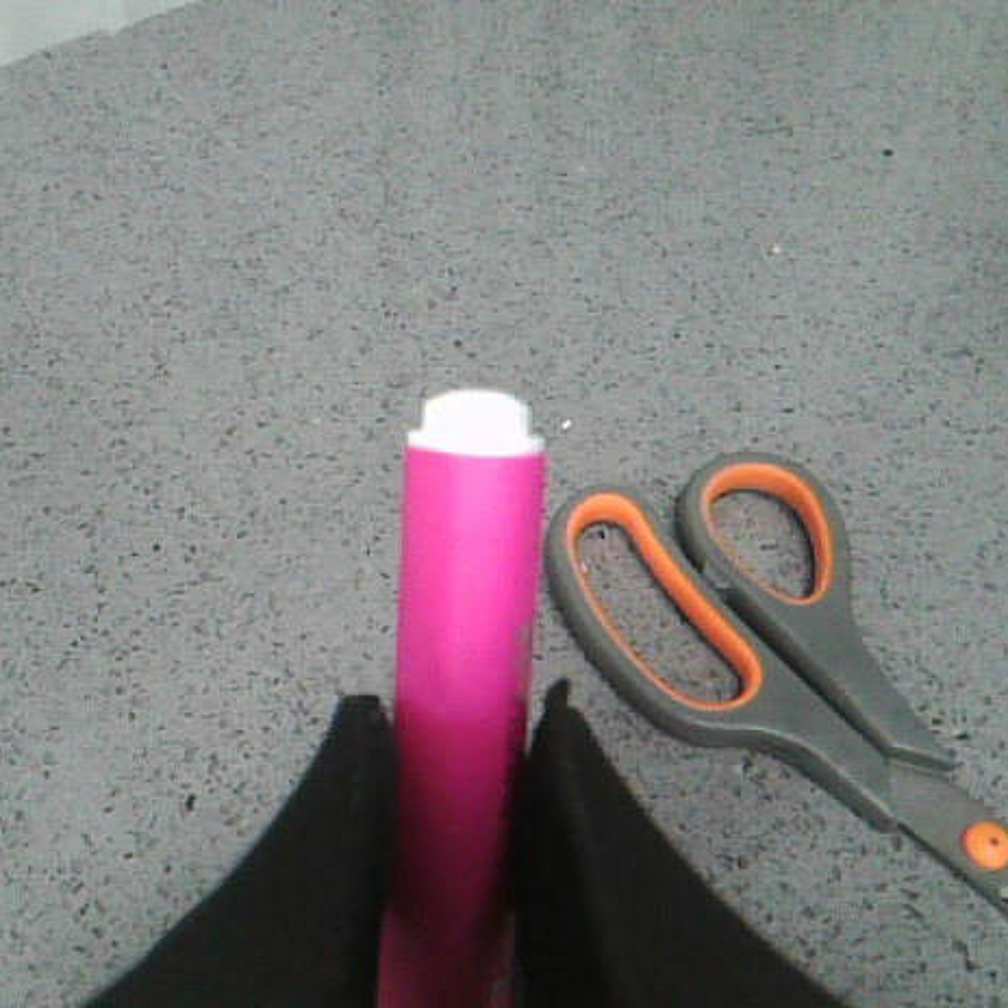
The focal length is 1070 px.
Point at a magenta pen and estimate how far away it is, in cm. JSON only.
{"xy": [474, 457], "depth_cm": 9.5}
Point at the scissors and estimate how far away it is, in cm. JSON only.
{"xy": [813, 704], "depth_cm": 24.5}
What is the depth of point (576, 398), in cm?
31.5
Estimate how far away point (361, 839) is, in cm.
8.5
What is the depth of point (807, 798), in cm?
24.0
